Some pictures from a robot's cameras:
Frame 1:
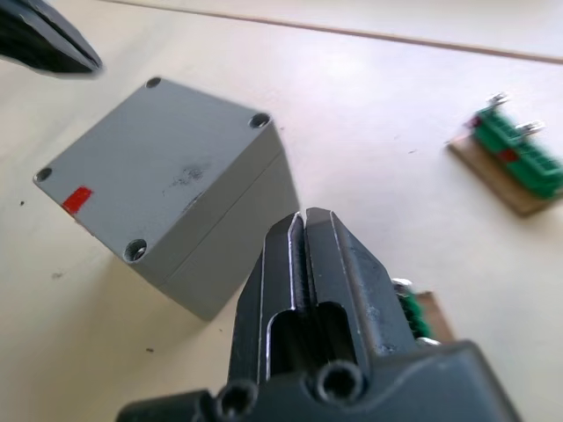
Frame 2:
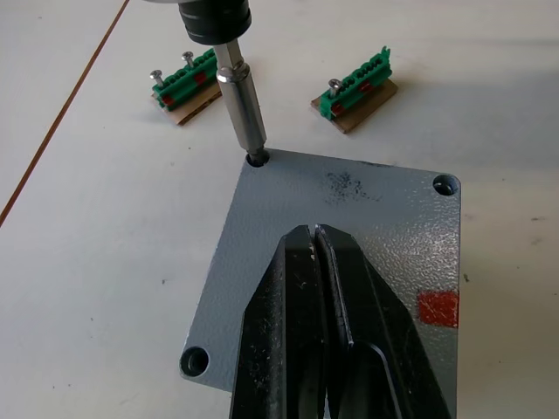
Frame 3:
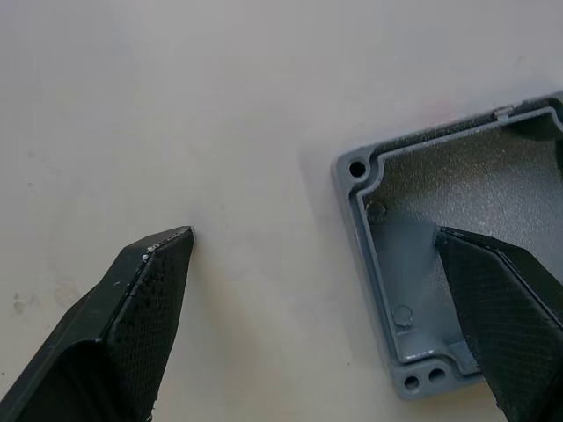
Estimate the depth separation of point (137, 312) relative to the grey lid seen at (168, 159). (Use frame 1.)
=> 3.3 centimeters
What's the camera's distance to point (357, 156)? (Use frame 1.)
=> 16.6 centimeters
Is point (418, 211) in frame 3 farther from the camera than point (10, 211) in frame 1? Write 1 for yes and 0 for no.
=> 0
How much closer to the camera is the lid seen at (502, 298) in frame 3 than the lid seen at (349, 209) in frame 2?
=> 3.9 centimeters
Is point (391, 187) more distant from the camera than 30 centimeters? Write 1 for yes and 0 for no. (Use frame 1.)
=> 0
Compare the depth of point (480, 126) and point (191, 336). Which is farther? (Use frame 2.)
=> point (480, 126)
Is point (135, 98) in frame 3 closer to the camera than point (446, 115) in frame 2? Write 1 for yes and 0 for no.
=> 1
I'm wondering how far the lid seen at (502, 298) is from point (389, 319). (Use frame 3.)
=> 3.0 centimeters
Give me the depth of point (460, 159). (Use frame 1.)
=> 16.0 centimeters
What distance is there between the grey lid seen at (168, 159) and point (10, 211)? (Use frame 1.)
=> 15.0 centimeters
